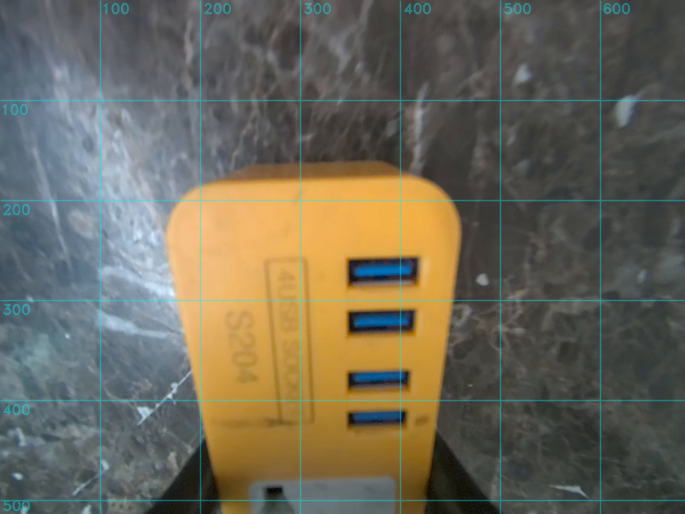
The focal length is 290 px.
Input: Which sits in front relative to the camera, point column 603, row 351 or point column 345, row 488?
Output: point column 345, row 488
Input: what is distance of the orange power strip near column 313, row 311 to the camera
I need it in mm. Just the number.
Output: 51
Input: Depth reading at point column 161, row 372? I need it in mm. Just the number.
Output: 98
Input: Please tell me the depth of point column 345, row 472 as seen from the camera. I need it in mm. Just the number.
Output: 64
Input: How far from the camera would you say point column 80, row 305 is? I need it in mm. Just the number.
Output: 89
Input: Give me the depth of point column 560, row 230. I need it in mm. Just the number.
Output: 93
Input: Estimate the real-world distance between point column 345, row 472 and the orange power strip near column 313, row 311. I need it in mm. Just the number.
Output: 38
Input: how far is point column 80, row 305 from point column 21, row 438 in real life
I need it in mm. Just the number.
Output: 64
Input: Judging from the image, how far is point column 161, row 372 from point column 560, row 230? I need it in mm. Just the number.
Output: 139
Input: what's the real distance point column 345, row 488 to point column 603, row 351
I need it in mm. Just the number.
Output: 101
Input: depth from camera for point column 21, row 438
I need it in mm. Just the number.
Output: 102
